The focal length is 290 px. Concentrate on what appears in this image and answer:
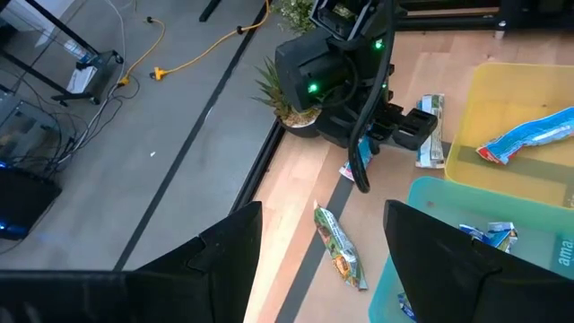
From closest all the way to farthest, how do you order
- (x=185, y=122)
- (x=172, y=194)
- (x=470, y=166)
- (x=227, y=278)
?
(x=227, y=278) → (x=470, y=166) → (x=172, y=194) → (x=185, y=122)

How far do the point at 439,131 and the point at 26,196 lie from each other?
9.912 feet

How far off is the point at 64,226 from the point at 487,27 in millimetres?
2793

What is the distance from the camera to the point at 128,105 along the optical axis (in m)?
2.679

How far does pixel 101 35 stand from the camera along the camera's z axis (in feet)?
11.824

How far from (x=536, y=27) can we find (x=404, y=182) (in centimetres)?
31.5

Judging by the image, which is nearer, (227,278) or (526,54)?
(227,278)

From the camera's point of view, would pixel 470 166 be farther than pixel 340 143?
Yes

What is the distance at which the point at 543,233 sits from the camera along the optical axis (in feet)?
1.106

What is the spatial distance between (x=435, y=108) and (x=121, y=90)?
314.9cm

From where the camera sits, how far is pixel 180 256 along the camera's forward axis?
0.213 feet

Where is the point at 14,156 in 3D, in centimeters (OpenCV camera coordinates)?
(-249.6, -7.4, 261.1)

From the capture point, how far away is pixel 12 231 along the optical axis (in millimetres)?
2330

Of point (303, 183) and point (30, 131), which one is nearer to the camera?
point (303, 183)

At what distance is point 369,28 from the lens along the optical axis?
27.6cm

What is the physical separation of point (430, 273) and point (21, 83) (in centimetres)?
468.1

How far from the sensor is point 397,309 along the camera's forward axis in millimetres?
355

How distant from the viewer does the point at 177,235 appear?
1730mm

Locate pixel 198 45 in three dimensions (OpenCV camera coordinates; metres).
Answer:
(-0.844, -1.110, 2.686)

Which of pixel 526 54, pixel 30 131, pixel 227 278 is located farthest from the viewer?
pixel 30 131

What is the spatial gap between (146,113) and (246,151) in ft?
4.023

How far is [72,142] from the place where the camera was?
2.776 meters

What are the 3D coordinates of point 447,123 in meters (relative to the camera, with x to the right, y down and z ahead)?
(0.245, -0.064, 0.446)
